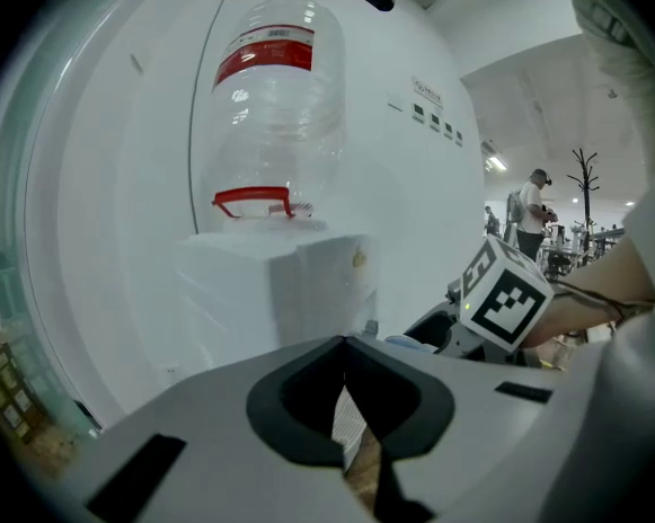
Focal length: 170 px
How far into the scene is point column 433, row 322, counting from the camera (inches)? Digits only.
8.7
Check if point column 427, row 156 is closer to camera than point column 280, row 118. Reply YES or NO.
NO
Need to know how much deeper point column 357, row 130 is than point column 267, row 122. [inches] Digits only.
4.5
